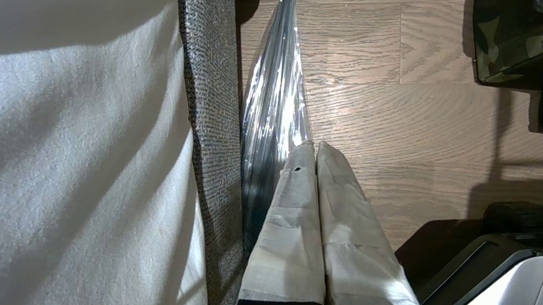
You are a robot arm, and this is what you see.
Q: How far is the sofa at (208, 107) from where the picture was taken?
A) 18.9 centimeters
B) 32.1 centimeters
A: B) 32.1 centimeters
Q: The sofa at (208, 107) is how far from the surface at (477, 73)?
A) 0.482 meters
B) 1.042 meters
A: A) 0.482 meters
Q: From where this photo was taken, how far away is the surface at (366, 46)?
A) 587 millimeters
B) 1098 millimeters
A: A) 587 millimeters
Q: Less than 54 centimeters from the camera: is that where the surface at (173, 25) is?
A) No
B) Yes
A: B) Yes
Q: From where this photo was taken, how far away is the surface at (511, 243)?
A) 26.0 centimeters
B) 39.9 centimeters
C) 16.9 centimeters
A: B) 39.9 centimeters
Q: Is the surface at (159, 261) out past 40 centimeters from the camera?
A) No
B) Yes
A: A) No
